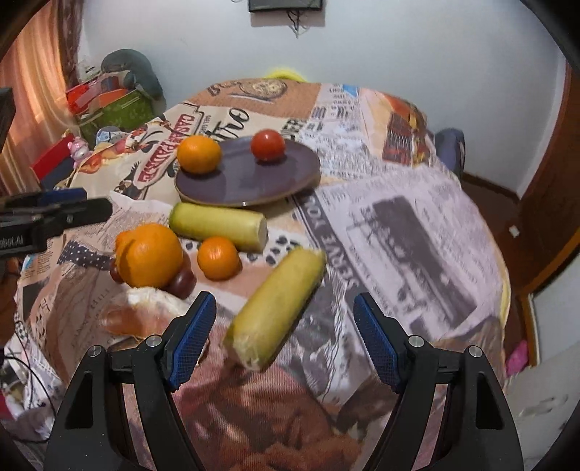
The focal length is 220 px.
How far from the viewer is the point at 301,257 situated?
0.596 feet

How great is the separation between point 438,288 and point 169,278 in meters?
0.25

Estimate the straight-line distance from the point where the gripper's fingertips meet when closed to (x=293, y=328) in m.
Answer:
0.06

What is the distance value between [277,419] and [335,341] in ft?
0.25

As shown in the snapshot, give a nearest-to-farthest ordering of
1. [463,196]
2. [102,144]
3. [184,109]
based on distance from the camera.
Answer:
[463,196], [102,144], [184,109]

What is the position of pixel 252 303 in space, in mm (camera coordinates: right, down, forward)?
(-22, 45, 155)

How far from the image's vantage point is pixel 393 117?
1.289ft

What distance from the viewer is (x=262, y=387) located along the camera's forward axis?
135mm

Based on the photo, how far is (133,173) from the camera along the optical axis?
0.30 metres

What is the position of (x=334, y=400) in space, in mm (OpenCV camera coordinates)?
(38, 119, 133)

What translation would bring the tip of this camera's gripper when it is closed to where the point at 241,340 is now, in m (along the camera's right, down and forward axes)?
(-0.028, 0.029, 0.004)

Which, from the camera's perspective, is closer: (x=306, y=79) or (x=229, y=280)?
(x=229, y=280)

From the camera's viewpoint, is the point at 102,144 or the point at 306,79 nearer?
the point at 102,144

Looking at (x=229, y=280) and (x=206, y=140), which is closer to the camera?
(x=229, y=280)

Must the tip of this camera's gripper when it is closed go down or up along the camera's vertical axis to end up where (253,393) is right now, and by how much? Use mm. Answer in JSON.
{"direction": "down", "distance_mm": 72}

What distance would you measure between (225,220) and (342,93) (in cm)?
50.2

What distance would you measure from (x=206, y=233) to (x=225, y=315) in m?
0.08

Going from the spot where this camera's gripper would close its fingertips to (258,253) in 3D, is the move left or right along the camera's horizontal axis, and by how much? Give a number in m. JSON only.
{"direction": "left", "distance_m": 0.025}

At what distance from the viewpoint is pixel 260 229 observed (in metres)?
0.20

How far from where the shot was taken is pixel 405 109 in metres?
0.44

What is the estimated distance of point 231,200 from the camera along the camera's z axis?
0.802 ft

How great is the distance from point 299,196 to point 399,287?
0.501 ft

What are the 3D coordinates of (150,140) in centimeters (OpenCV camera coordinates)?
(-27.4, -20.6, 37.1)

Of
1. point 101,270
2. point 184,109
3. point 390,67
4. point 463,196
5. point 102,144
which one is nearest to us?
point 101,270

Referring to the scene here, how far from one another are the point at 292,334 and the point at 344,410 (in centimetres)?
7.6

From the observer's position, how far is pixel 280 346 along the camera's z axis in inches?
6.35

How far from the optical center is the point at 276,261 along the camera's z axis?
209 mm
